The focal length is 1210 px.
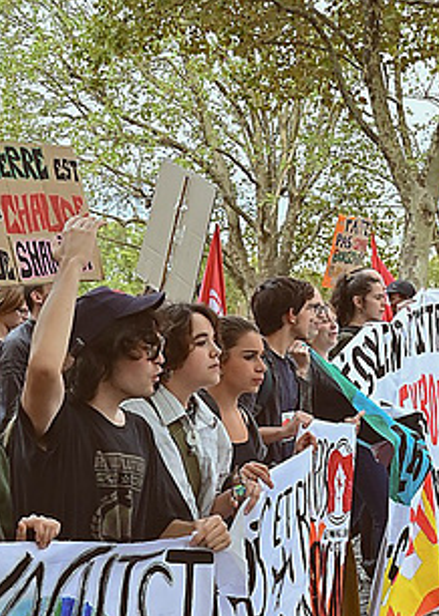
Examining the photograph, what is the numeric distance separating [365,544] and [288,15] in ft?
32.4

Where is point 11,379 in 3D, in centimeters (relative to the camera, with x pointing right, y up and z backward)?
(-82, -29, -485)

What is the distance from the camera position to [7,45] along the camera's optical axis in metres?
24.6

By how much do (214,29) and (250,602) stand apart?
42.2ft

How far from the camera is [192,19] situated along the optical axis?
1519cm

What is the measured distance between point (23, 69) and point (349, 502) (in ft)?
66.6

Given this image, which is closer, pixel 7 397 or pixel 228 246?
pixel 7 397

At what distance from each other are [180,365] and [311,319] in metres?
1.63

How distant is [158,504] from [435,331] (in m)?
4.08

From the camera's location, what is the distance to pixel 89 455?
10.4 ft

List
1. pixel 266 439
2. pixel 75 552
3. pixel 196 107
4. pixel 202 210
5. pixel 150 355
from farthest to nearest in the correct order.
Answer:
pixel 196 107, pixel 202 210, pixel 266 439, pixel 150 355, pixel 75 552

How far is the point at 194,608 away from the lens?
9.77 feet

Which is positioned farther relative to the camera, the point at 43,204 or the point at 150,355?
the point at 43,204

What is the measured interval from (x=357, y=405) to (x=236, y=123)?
786 inches

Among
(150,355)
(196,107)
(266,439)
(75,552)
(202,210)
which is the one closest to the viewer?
(75,552)

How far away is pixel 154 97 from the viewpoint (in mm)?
23834

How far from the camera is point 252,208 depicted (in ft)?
85.1

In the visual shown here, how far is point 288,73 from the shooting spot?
16428mm

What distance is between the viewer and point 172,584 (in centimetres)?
291

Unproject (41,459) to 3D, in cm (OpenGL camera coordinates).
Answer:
(-45, -39, -311)

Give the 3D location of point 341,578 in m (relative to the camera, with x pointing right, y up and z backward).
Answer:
(0.49, -1.10, -4.82)

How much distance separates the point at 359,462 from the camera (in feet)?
19.7

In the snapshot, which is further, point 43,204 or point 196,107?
point 196,107
